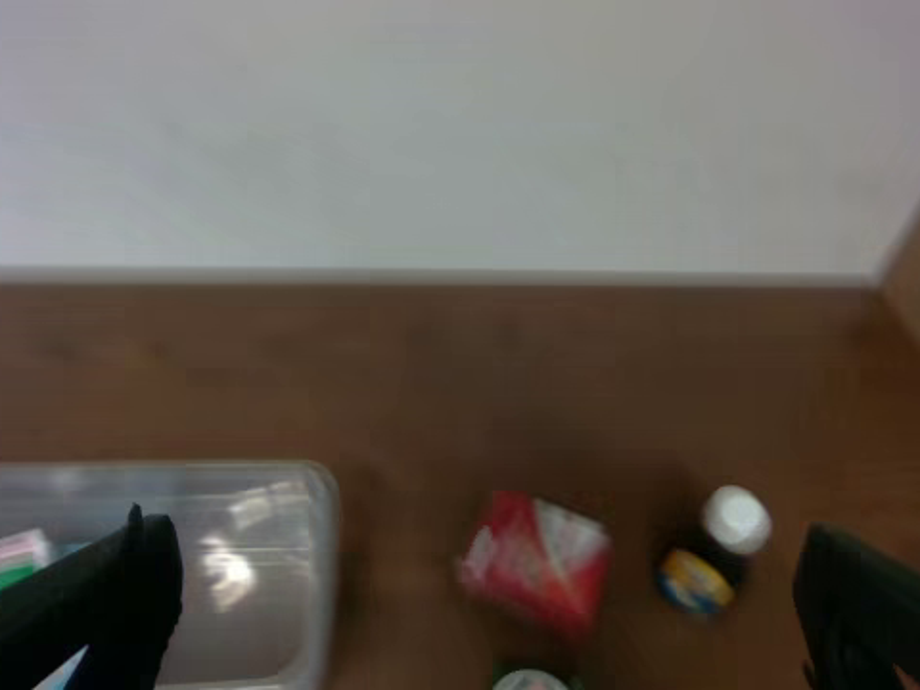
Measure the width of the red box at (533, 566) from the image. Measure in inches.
3.6 in
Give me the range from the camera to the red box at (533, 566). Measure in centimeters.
42.1 cm
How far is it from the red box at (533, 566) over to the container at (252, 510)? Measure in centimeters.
19.2 cm
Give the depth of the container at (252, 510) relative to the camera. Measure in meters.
0.412 m
